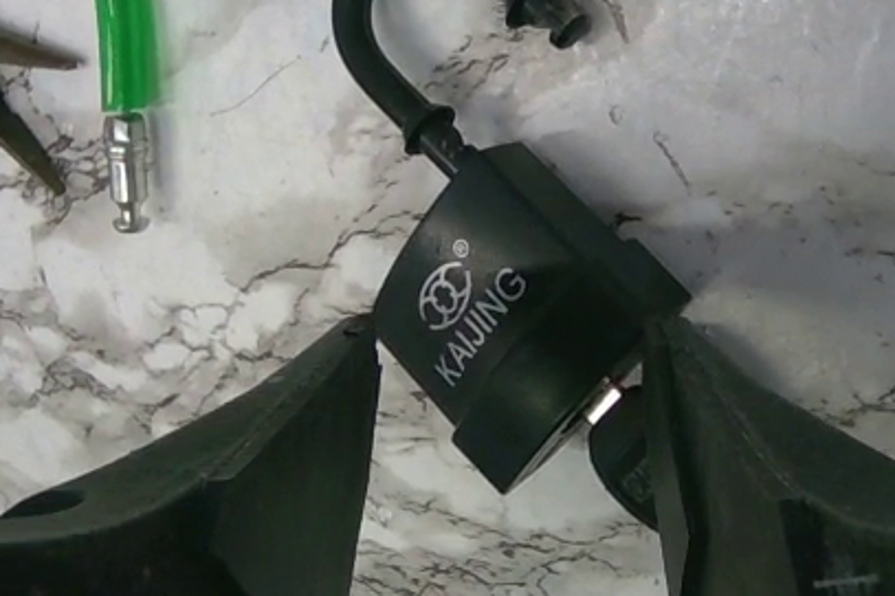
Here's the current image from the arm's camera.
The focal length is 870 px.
How far must the end effector move forward until its tips are level with the black lock at (513,304)? Use millimeters.
Answer: 11 mm
